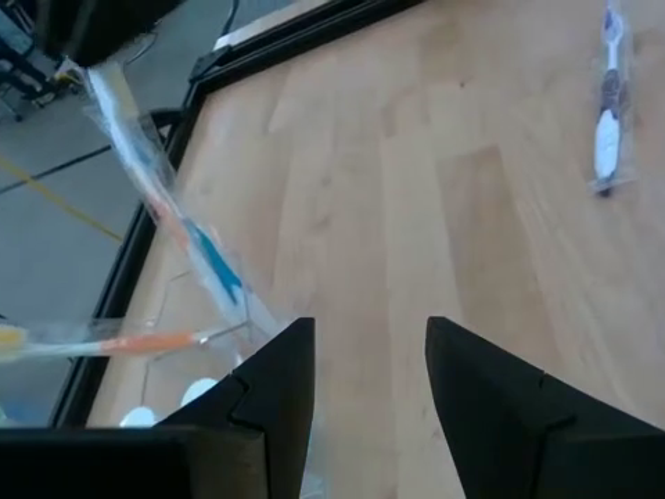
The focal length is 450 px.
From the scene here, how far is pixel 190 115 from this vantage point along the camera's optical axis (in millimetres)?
588

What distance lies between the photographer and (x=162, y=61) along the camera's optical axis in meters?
3.472

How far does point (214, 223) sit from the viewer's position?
17.34 inches

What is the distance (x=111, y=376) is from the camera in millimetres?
371

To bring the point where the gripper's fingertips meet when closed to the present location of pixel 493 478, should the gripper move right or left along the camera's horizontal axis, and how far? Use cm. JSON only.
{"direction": "right", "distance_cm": 1.7}

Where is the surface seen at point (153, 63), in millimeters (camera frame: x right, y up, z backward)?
(-1433, 1486, -3550)

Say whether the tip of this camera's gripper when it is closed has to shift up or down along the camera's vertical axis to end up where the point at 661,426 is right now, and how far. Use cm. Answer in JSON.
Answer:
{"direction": "down", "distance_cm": 5.9}

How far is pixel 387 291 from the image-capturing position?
0.308 metres

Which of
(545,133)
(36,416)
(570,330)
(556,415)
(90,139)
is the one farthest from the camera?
(90,139)

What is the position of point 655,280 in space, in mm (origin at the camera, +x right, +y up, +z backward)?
(172, -17, -239)

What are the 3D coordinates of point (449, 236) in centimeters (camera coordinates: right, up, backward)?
(8.1, 0.9, -31.3)

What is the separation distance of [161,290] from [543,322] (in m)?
0.321

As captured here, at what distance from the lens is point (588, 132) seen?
0.317 metres

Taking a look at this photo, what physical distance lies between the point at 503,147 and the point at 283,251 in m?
0.191

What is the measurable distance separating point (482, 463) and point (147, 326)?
1.206 ft

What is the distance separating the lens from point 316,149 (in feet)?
1.461

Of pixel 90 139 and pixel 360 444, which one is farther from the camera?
pixel 90 139

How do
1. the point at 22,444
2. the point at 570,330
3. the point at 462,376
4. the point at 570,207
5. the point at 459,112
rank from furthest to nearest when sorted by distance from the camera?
the point at 459,112
the point at 570,207
the point at 570,330
the point at 462,376
the point at 22,444

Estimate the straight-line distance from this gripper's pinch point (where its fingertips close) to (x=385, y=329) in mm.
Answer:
186

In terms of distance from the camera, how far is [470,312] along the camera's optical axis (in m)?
0.273

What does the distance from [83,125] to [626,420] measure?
3955 mm

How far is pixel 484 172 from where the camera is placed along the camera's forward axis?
0.335 m

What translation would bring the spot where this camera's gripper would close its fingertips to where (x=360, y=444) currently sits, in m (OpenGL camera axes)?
(0.007, -0.090, -0.143)

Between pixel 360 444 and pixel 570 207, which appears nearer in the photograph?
pixel 360 444

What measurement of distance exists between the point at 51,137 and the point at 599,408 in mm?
4216

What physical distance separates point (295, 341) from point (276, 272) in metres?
0.278

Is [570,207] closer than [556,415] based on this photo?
No
